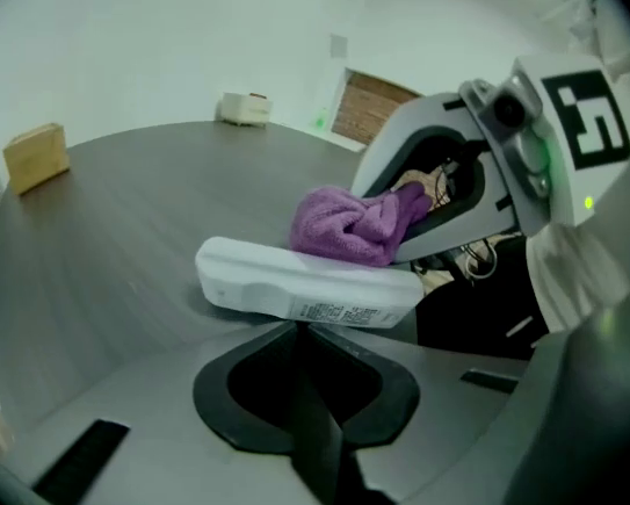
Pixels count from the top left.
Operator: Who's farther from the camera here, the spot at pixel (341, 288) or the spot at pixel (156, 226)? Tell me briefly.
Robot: The spot at pixel (156, 226).
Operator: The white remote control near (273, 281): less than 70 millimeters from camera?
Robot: No
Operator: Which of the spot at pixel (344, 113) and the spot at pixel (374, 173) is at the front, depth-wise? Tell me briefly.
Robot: The spot at pixel (374, 173), by the look of it.
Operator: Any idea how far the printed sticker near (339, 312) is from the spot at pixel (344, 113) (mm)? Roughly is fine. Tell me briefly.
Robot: Somewhere around 2044 millimeters.
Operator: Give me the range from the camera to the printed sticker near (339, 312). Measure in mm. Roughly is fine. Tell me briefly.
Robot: 110 millimeters from the camera.
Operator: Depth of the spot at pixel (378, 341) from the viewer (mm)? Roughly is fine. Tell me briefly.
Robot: Close to 80 millimeters.
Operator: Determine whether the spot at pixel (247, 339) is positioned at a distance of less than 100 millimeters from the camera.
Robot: Yes
